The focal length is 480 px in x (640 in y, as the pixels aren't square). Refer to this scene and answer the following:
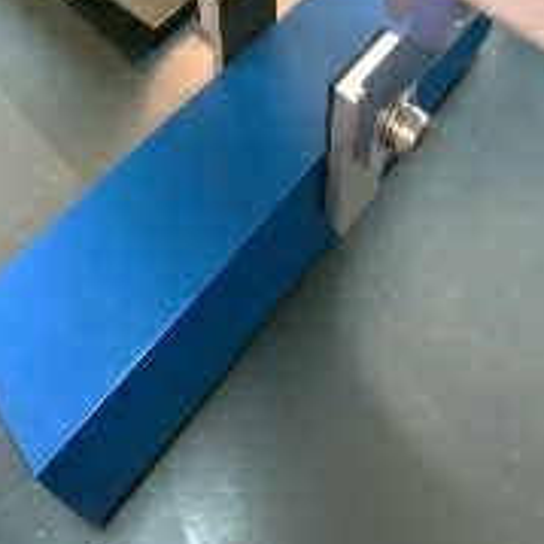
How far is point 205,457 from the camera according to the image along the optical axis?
0.443 ft

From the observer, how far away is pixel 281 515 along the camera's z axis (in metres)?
0.13

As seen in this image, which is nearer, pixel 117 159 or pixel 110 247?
pixel 110 247

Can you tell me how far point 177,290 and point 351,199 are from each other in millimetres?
50

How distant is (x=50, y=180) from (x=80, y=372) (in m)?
0.10

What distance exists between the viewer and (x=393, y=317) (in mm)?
153

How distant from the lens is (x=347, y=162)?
11.6cm

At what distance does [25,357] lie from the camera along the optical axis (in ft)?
0.32

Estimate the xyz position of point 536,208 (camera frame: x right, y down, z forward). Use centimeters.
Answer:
(9.6, -1.7, 17.1)

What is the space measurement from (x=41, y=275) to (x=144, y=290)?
24mm

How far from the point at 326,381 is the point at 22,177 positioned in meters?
0.12

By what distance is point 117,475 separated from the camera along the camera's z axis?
0.11 metres

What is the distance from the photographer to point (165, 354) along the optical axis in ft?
0.34

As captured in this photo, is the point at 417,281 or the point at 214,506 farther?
the point at 417,281

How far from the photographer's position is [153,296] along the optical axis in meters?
0.10

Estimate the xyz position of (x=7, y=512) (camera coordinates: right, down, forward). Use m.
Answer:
(-0.072, 0.049, 0.128)

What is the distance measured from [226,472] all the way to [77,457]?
47 mm

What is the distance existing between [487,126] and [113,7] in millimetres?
168

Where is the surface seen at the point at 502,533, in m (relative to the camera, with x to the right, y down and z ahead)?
(0.062, 0.052, 0.128)

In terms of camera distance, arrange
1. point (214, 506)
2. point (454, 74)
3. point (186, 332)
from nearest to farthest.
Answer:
1. point (186, 332)
2. point (214, 506)
3. point (454, 74)

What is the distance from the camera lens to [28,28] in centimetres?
20.7

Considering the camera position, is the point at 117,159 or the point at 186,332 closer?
the point at 186,332

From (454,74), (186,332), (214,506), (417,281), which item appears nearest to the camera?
(186,332)
